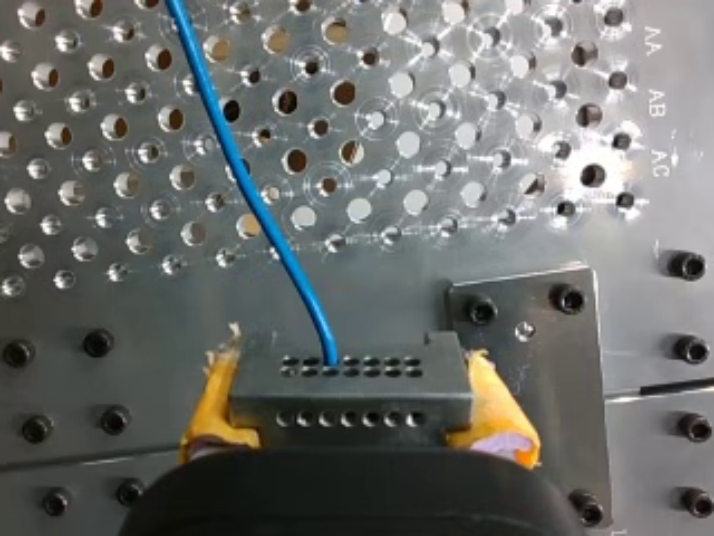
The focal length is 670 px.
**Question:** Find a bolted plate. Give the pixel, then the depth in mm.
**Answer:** [545, 336], 239 millimetres

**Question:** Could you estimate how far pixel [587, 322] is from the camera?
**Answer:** around 238 millimetres

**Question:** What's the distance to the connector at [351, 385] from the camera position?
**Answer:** around 111 millimetres

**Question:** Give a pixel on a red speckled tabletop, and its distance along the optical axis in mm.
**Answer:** There isn't a red speckled tabletop in this view.

